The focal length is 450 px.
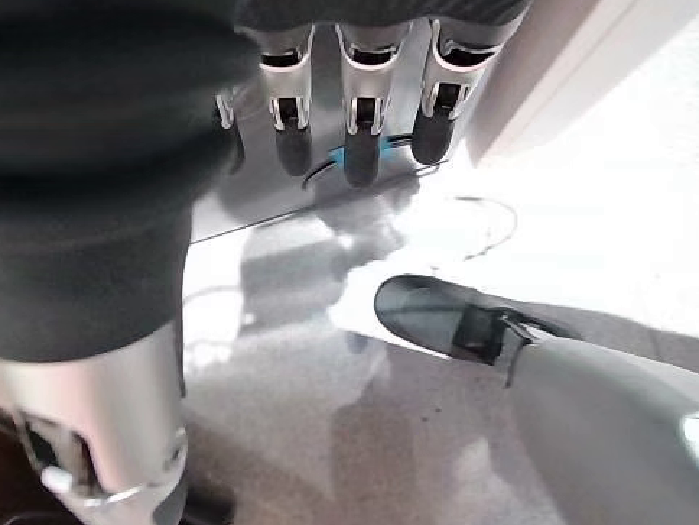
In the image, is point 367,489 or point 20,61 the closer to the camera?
point 20,61

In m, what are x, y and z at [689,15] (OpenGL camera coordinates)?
(0.167, 0.121, -0.247)

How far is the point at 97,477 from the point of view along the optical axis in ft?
0.240

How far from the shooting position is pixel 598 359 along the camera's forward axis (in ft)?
0.817

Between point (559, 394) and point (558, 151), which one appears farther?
point (558, 151)

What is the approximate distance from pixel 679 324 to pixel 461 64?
1.600ft

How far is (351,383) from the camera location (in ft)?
1.728

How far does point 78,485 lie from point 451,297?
47.9cm

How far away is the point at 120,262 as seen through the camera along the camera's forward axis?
0.058 m

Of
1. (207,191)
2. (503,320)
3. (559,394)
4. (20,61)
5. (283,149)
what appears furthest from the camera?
(503,320)

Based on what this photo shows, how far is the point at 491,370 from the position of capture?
1.693 feet

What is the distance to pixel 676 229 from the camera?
0.497 meters

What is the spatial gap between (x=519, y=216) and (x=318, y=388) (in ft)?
0.965

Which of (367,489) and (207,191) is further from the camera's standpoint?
(367,489)

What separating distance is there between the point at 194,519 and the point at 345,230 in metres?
0.363

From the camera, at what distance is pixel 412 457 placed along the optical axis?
51.5cm

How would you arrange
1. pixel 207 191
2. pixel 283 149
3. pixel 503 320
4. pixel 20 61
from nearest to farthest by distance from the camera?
pixel 20 61, pixel 207 191, pixel 283 149, pixel 503 320

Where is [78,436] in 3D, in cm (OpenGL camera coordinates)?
(-4.3, -2.8, -6.8)

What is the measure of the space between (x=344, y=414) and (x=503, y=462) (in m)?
0.178

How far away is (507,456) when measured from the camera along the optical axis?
50.8cm

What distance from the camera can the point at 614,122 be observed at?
50.5cm

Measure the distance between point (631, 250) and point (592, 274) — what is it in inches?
1.68

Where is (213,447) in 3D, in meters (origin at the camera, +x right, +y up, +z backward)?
(-0.162, -0.221, -0.522)
